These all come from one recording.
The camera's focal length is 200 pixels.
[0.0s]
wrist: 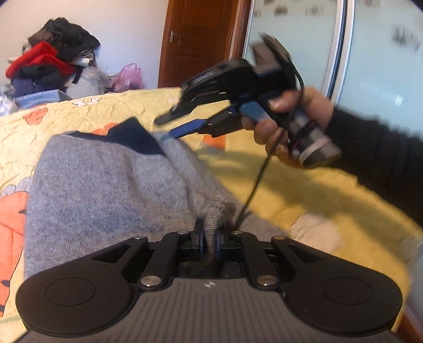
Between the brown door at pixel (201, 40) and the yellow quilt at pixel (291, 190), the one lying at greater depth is the brown door.
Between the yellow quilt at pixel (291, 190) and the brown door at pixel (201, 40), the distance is 250.2 centimeters.
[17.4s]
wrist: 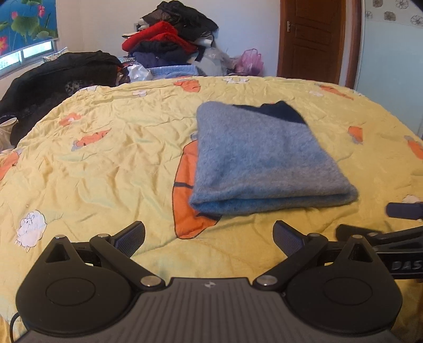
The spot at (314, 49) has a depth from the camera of 188.2 centimeters.
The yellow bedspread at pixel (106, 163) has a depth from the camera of 29.5 centimeters.
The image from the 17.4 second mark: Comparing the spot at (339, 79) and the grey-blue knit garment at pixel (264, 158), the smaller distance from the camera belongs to the grey-blue knit garment at pixel (264, 158).
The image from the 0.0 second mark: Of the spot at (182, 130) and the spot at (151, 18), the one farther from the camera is the spot at (151, 18).
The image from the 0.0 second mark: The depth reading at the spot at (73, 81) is 133.6 centimeters.
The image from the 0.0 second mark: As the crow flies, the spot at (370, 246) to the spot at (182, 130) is 31.4 centimeters.
